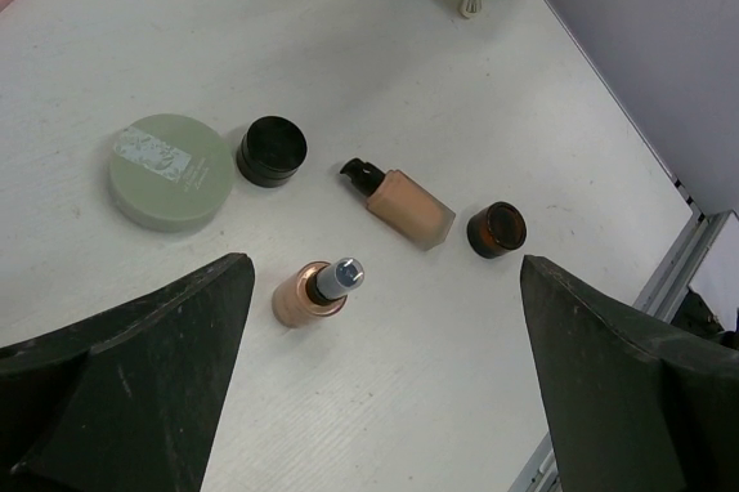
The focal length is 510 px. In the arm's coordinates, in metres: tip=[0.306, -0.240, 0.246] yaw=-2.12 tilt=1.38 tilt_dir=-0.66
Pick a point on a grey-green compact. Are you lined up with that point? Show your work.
Grey-green compact: at (169, 169)
Spot straight below the gripper: (221, 371)
Gap right in the image ≈ -0.059 m
Gap up in the image ≈ 0.117 m
Image right, in the arm's axes = (cos(yaw), sin(yaw)) = (cos(-2.12), sin(-2.12)) = (-0.522, -0.853)
Image up, in the arm's axes = (-sin(yaw), cos(yaw)) = (0.853, -0.522)
Move = gap right × image right + gap up × image up = -0.059 × (-0.522, -0.853) + 0.117 × (0.853, -0.522) = (0.131, -0.011) m
New position = tip + move = (0.306, -0.240) + (0.131, -0.011) = (0.437, -0.251) m
Length of the move = √(0.131² + (-0.011)²) = 0.131 m
Lined up (within 0.02 m)? 0.131 ≥ 0.02, so no
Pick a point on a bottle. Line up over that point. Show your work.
Bottle: at (316, 291)
Spot straight below the gripper: (221, 371)
Gap right in the image ≈ 0.036 m
Gap up in the image ≈ 0.042 m
Image right, in the arm's axes = (cos(yaw), sin(yaw)) = (cos(-2.12), sin(-2.12)) = (-0.522, -0.853)
Image up, in the arm's axes = (-sin(yaw), cos(yaw)) = (0.853, -0.522)
Move = gap right × image right + gap up × image up = 0.036 × (-0.522, -0.853) + 0.042 × (0.853, -0.522) = (0.017, -0.053) m
New position = tip + move = (0.306, -0.240) + (0.017, -0.053) = (0.323, -0.293) m
Length of the move = √(0.017² + (-0.053)²) = 0.056 m
Already lined up (within 0.02 m)? 0.056 ≥ 0.02, so no
